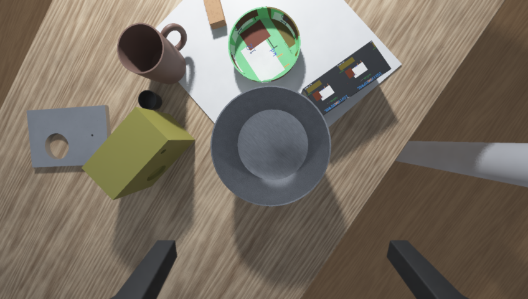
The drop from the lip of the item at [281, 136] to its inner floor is 80mm.
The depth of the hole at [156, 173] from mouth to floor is 6mm.
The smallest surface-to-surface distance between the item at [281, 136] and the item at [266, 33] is 32mm.
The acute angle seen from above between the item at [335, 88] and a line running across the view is 35 deg.
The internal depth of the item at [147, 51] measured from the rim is 73mm.
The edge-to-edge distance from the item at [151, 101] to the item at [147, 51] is 19mm.
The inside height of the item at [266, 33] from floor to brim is 21mm.
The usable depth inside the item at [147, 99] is 16mm.
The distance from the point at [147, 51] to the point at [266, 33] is 202mm.
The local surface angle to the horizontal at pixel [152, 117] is 90 deg.
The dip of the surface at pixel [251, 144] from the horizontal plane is 0 deg.
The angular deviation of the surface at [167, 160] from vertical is 0 deg.
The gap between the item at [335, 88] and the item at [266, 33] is 39mm.
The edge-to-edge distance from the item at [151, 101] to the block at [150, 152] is 19mm.
